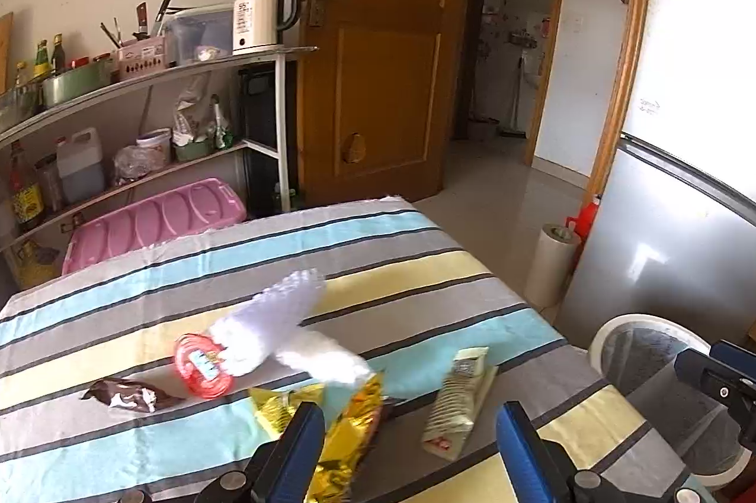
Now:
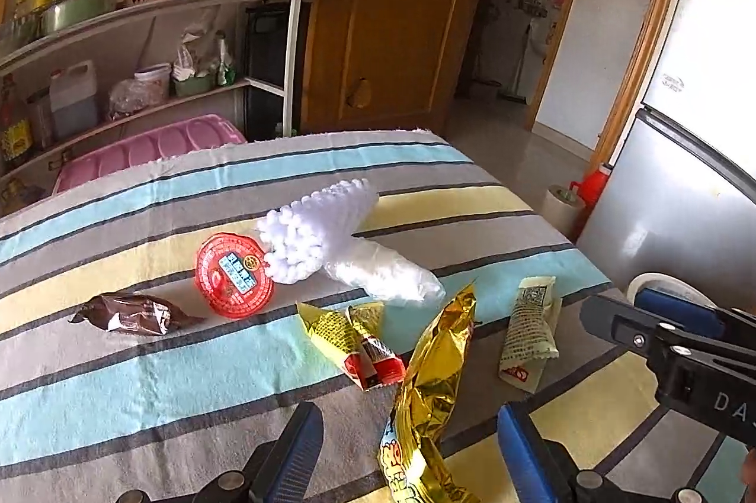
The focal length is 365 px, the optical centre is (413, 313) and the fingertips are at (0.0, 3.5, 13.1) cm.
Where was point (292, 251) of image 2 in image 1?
[238, 350]
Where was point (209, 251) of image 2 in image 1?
[181, 347]
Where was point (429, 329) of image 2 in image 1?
[339, 414]
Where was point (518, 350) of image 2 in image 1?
[438, 422]
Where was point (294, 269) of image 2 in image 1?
[243, 363]
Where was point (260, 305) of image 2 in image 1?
[224, 389]
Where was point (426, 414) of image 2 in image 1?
[322, 487]
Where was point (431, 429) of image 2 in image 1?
[326, 499]
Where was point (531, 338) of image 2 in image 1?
[450, 412]
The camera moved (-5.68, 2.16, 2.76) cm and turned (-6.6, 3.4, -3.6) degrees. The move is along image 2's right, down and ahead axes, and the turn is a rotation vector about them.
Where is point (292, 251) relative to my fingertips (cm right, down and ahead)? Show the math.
Match in image 1: (238, 350)
Lens distortion: too large to triangulate
Depth by eye: about 15.9 cm
Right of the camera: about -5.5 cm
Down from the camera: about -2.8 cm
From the fingertips = (right, down, depth) - fingertips = (-5.5, -2.8, 15.9) - (0.0, 3.5, 13.1) = (-5.5, -6.3, 2.8) cm
Would closing now pinch that exact spot? no
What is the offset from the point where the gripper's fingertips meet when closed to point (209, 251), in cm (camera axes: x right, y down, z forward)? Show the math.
Match in image 1: (181, 347)
Lens distortion: too large to triangulate
Depth by eye: about 16.3 cm
Right of the camera: about -10.4 cm
Down from the camera: about -3.2 cm
From the fingertips = (right, down, depth) - fingertips = (-10.4, -3.2, 16.3) - (0.0, 3.5, 13.1) = (-10.4, -6.7, 3.2) cm
Would closing now pinch that exact spot? no
